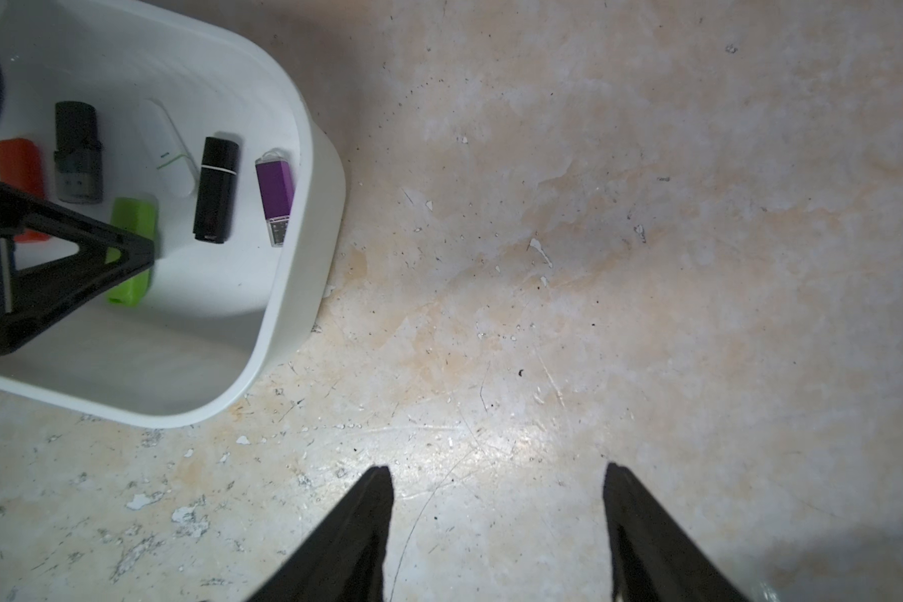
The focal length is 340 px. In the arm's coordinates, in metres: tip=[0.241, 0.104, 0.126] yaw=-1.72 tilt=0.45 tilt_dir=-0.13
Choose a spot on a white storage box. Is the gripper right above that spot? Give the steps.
White storage box: pixel (153, 364)
Where the gripper would land: (485, 378)
Gap right in the image: about -0.176 m
Gap up in the image: about 0.014 m
Image right, in the arm's axes = (cos(yaw), sin(yaw)) = (cos(-1.72), sin(-1.72)) = (-0.149, -0.989)
Image up, in the arm's axes = (-sin(yaw), cos(yaw)) = (0.989, -0.149)
Move = gap right * image right + gap up * image up = -0.176 * (-0.149, -0.989) + 0.014 * (0.989, -0.149) = (0.040, 0.172) m
Goal = tip + move = (0.241, 0.104) + (0.040, 0.172) = (0.281, 0.276) m
Length of the move = sqrt(0.040^2 + 0.172^2) = 0.177 m
Lined up (within 0.02 m)? 0.177 >= 0.02, so no
